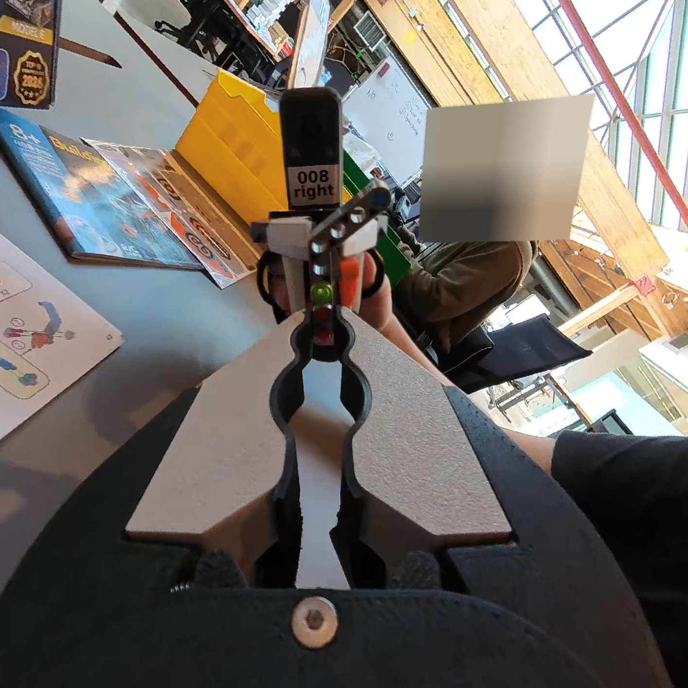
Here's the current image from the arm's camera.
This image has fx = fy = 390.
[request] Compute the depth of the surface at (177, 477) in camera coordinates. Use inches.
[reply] 2.8 in
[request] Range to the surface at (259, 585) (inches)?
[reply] 7.6 in
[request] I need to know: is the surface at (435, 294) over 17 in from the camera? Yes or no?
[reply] yes
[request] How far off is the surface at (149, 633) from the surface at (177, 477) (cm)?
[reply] 2.8 cm
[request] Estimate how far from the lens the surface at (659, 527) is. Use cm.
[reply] 33.7 cm
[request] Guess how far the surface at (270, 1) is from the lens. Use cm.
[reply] 449.9 cm
